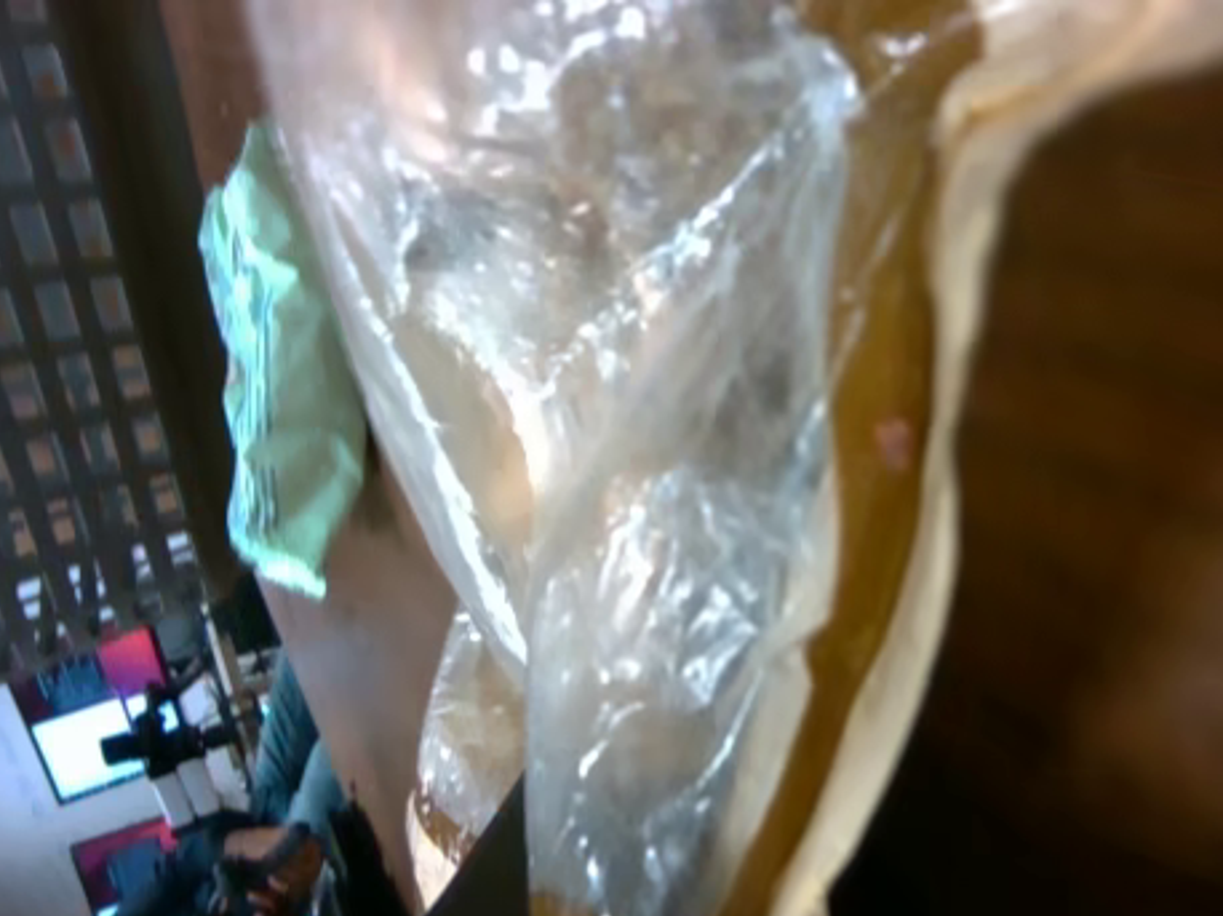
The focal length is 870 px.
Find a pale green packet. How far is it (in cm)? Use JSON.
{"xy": [292, 396], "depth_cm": 22.9}
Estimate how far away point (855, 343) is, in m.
0.07
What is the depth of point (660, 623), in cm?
8.2
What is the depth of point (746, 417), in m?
0.09
